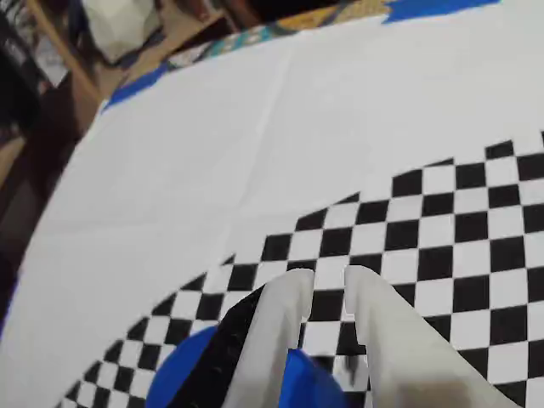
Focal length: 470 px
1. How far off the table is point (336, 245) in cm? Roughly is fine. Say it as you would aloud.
zero centimetres
